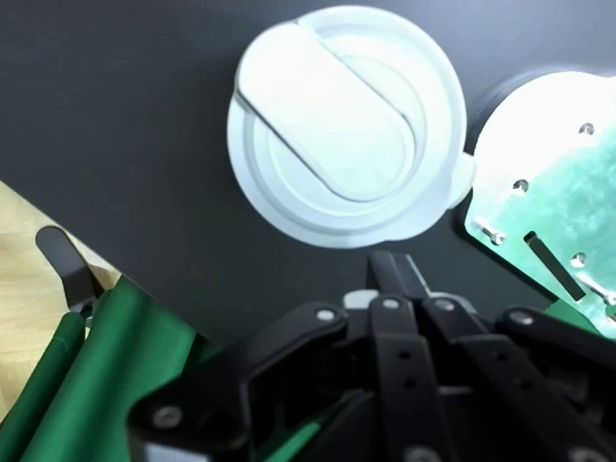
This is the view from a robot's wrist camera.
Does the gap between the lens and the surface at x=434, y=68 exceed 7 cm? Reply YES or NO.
YES.
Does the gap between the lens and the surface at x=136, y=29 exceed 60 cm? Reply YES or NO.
NO.
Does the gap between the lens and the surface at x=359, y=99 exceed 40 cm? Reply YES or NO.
NO.
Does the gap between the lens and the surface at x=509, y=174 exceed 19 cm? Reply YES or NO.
YES.
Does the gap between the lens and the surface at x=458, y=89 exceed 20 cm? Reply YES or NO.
NO.
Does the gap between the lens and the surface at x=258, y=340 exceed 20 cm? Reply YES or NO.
NO.
